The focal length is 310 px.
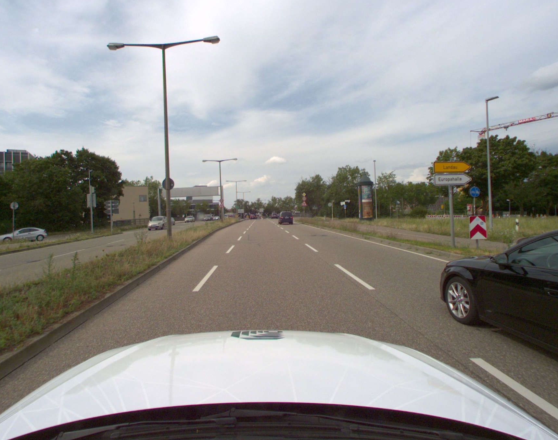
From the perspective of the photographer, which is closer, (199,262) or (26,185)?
(199,262)

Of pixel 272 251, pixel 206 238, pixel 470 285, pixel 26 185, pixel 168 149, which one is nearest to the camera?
pixel 470 285

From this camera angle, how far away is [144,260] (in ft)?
25.2

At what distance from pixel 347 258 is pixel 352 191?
54226 millimetres

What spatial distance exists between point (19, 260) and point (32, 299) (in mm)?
10613

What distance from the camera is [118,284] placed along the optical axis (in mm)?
6061

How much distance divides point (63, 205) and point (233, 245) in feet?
115

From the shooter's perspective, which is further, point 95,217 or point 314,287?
point 95,217

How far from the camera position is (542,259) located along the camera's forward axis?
3339mm

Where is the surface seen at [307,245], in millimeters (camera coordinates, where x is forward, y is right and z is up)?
(14447, 1217, -1144)

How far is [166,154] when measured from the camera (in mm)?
15111

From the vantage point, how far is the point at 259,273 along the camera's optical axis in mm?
8036

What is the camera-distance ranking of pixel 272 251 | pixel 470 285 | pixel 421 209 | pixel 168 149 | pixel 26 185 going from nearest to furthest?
pixel 470 285 → pixel 272 251 → pixel 168 149 → pixel 26 185 → pixel 421 209

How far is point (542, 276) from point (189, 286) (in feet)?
18.0

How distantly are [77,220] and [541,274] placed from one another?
49.1m

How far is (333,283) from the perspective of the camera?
22.4 feet

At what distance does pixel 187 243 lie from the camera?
1395 centimetres

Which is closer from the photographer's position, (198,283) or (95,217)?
(198,283)

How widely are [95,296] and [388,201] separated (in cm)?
6056

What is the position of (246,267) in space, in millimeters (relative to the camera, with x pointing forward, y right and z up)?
(8859, -951, -1312)

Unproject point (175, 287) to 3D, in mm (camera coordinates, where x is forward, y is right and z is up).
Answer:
(6472, -2198, -1397)

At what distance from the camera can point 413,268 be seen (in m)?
8.63

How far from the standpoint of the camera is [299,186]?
248 feet
